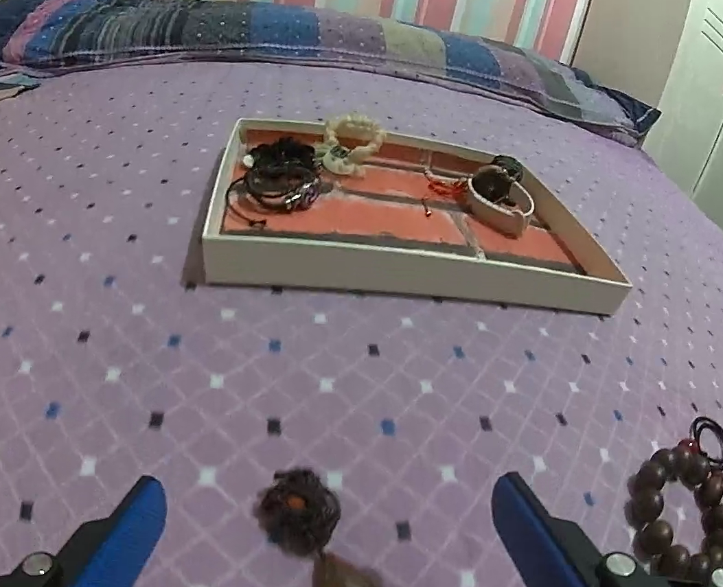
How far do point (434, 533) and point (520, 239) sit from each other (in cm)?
30.3

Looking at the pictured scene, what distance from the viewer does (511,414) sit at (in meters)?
0.215

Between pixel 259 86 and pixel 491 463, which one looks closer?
pixel 491 463

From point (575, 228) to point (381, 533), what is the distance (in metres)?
0.353

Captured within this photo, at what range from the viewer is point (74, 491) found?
0.424 ft

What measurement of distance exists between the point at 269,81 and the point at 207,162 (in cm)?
43.5

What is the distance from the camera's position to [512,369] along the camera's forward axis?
24.3 centimetres

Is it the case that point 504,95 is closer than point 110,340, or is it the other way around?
point 110,340

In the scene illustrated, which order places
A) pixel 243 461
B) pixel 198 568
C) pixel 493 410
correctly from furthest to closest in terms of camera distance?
pixel 493 410
pixel 243 461
pixel 198 568

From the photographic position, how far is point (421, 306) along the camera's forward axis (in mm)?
272

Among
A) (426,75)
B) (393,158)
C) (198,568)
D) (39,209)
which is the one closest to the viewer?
(198,568)

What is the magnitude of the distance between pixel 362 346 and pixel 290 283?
0.062 m

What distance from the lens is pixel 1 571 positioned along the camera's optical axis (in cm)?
9.1

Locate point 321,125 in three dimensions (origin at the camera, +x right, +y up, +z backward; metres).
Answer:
(-0.039, 0.182, -0.429)

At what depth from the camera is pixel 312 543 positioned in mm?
139

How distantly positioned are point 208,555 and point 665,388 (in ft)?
1.099

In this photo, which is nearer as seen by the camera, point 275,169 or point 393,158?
point 275,169

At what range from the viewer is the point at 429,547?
150mm

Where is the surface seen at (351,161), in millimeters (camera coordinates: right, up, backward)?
(-8, 131, -407)

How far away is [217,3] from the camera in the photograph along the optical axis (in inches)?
41.86

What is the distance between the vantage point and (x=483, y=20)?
1.441 meters

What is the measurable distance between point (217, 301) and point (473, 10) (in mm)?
1754

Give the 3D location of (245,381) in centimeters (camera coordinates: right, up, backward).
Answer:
(-5.6, -4.2, -19.6)
